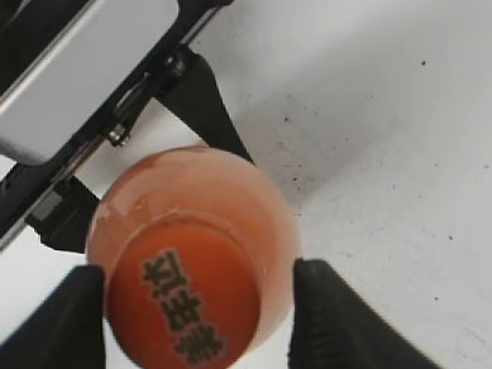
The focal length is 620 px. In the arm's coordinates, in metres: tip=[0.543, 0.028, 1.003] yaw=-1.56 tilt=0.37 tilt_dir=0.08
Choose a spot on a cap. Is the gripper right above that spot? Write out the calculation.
Cap: at (184, 303)
Spot straight below the gripper: (199, 312)
Offset right in the picture ~ -0.003 m
Offset up in the picture ~ 0.004 m
Picture right, in the arm's axes = (cos(yaw), sin(yaw)) = (cos(-1.56), sin(-1.56)) = (0.011, -1.000)
Picture up, in the arm's axes = (-sin(yaw), cos(yaw)) = (1.000, 0.011)
Move = offset right * picture right + offset up * picture up = -0.003 * (0.011, -1.000) + 0.004 * (1.000, 0.011) = (0.004, 0.003) m
Goal = tip + move = (0.543, 0.028) + (0.004, 0.003) = (0.547, 0.031) m
Length of the move = sqrt(0.004**2 + 0.003**2) = 0.005 m
Lined up (within 0.02 m)? 0.005 < 0.02, so yes
